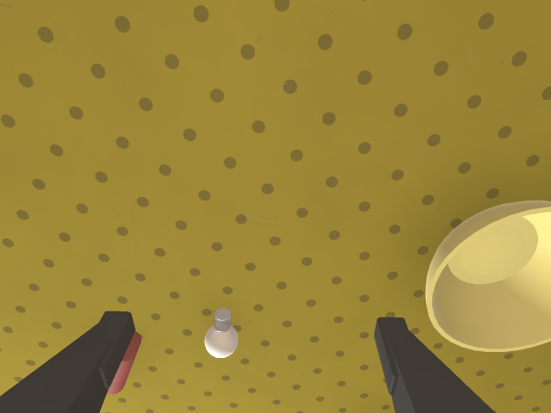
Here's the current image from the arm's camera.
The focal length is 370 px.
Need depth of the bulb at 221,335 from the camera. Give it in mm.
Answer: The camera is 256 millimetres from the bulb at 221,335.
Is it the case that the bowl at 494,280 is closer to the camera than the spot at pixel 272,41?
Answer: No.
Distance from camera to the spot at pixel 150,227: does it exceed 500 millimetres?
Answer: No.
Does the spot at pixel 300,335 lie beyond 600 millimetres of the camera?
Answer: No.
